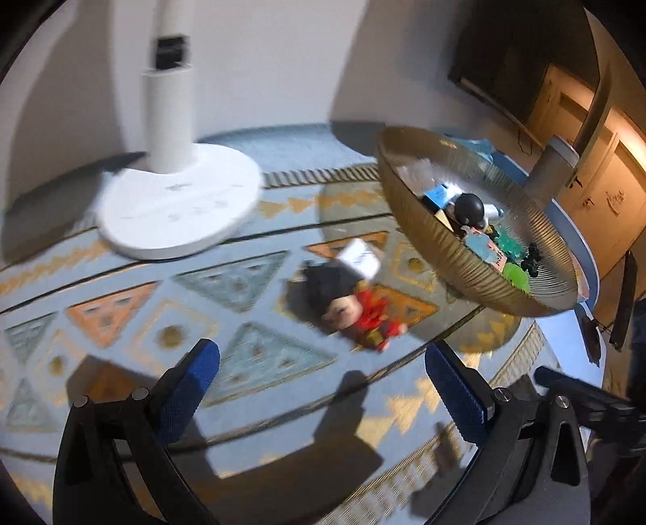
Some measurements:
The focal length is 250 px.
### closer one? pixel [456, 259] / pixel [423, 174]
pixel [456, 259]

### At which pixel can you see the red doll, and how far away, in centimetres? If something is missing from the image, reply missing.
[355, 311], 13.7 centimeters

